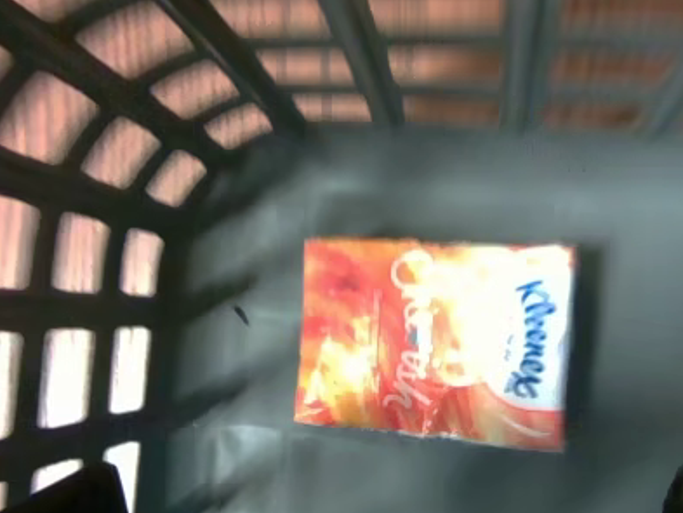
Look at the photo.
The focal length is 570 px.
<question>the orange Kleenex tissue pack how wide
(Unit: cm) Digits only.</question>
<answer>7.1</answer>
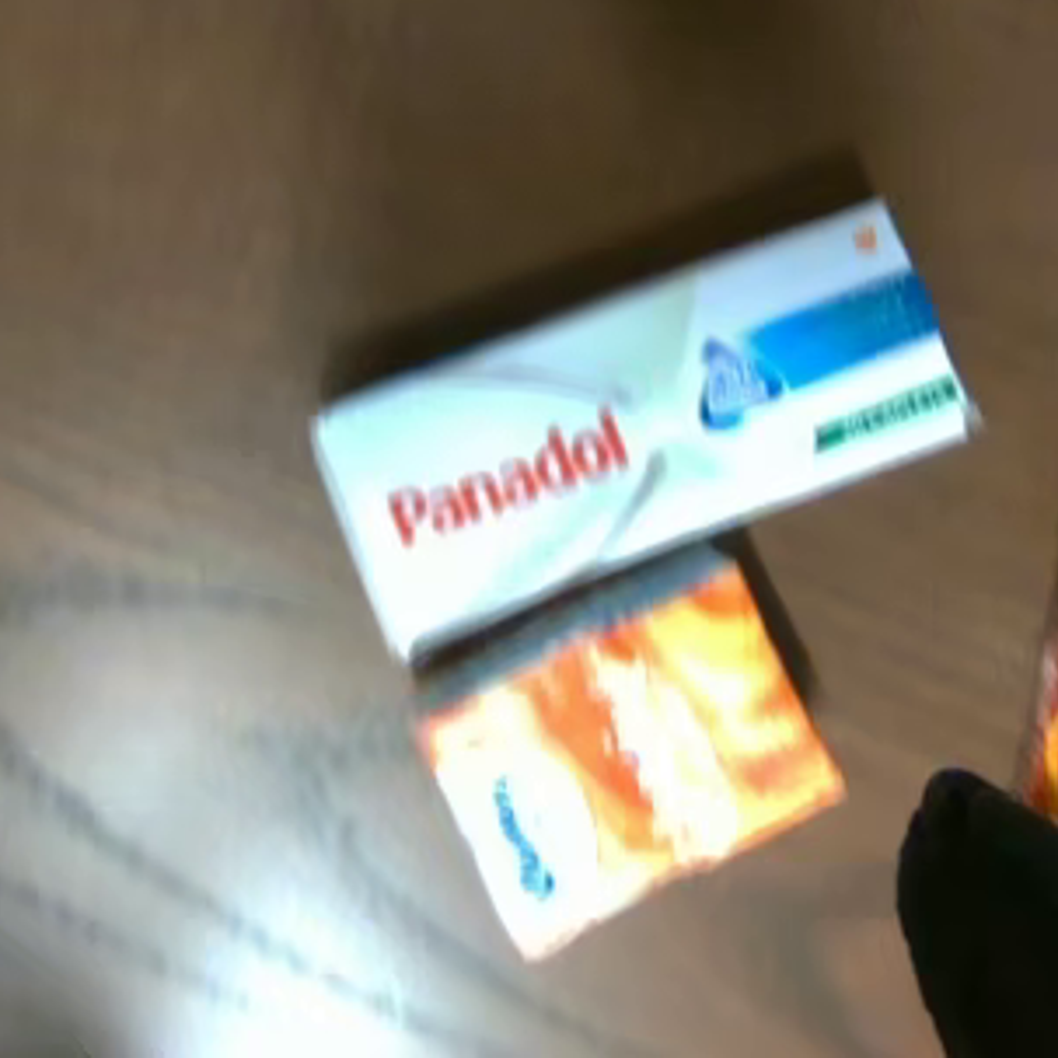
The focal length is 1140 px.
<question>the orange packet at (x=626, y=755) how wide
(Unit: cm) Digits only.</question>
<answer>6.9</answer>
